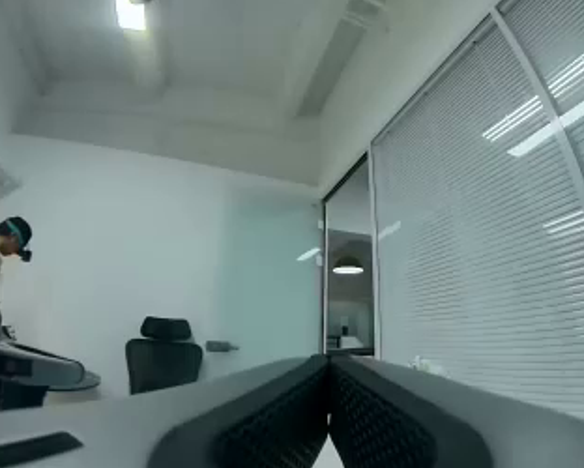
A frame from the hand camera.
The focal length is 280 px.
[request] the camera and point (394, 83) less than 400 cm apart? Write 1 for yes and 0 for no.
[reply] 1
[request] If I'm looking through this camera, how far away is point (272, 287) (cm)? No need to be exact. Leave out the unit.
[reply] 231
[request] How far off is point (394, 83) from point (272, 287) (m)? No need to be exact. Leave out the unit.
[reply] 1.79
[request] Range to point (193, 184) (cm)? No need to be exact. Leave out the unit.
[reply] 241
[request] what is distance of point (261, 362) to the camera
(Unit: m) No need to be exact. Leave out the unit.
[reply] 2.12
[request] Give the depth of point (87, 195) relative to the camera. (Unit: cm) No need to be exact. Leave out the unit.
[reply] 212
